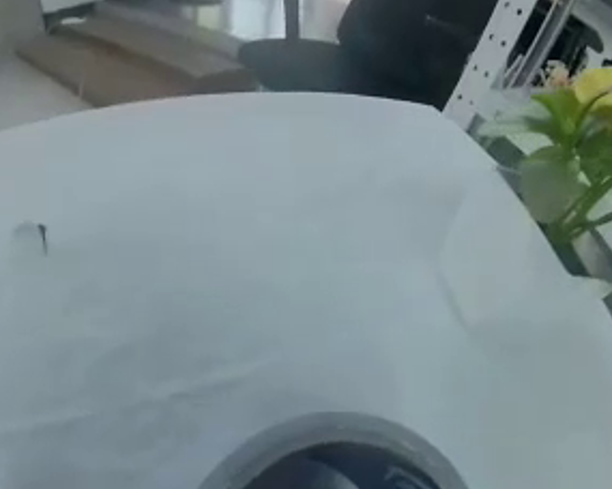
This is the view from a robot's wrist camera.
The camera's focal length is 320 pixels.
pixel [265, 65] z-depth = 92 centimetres
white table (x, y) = [142, 288]
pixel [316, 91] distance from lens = 86 centimetres
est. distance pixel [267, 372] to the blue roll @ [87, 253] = No blue roll visible
